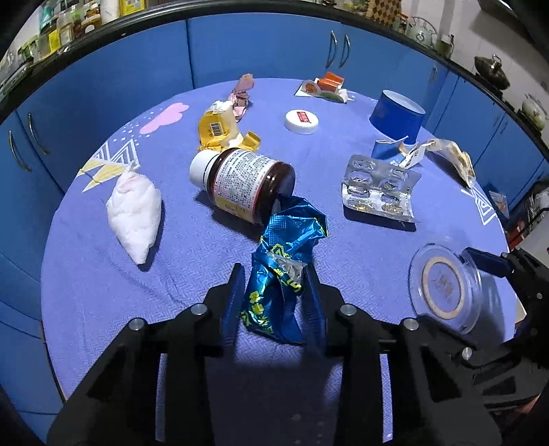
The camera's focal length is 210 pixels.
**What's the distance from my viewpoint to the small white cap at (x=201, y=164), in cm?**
Around 13.3 cm

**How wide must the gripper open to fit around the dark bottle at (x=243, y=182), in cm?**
Around 4.1 cm

